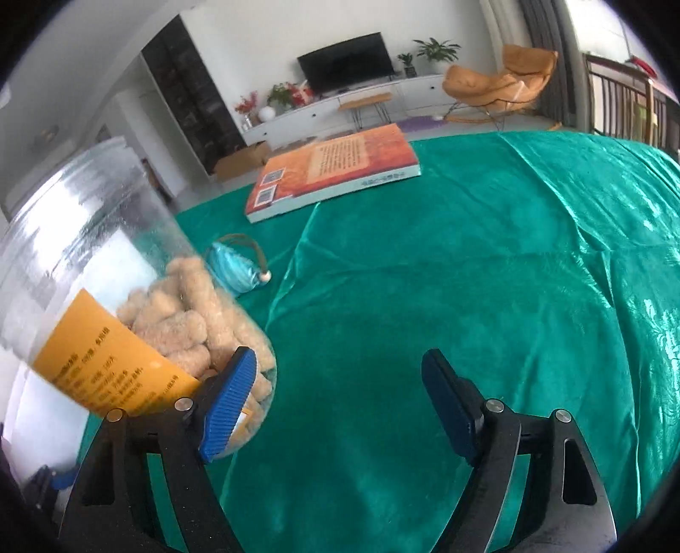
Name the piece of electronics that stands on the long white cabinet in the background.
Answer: A black television
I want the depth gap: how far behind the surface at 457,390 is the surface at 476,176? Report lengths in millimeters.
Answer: About 140 millimetres.
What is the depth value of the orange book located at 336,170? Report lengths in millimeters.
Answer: About 280 millimetres.
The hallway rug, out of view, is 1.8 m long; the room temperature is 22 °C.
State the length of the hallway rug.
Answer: 1.8 m
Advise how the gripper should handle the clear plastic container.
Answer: Grip gently and keep it steady
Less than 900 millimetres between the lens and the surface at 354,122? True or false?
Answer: False.
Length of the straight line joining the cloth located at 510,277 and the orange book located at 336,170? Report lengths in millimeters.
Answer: About 219 millimetres.
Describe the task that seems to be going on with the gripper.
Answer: Handling a jar of snacks
